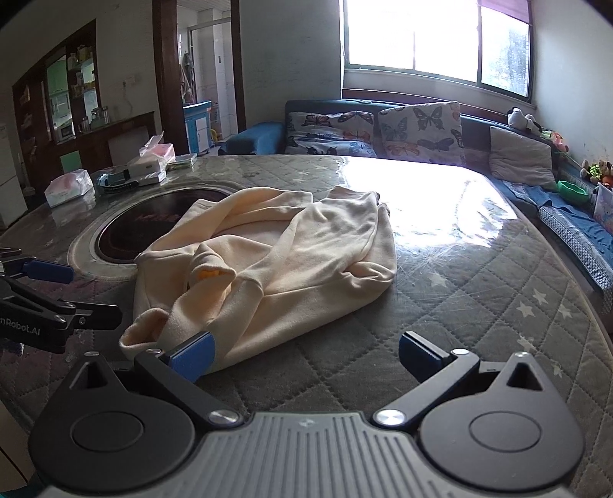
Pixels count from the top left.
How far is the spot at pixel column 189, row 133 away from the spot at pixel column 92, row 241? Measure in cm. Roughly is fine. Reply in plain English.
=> Straight-line distance, the spot at pixel column 189, row 133 to the spot at pixel column 92, row 241: 308 centimeters.
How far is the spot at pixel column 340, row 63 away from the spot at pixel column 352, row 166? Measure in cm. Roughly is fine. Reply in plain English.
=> Straight-line distance, the spot at pixel column 340, row 63 to the spot at pixel column 352, row 166: 174 centimeters.
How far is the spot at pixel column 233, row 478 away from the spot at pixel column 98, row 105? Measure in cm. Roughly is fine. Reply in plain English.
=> Straight-line distance, the spot at pixel column 233, row 478 to the spot at pixel column 98, row 105: 340 centimeters.
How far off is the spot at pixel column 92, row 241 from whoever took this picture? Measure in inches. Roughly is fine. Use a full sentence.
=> The spot at pixel column 92, row 241 appears at a camera distance of 14 inches.
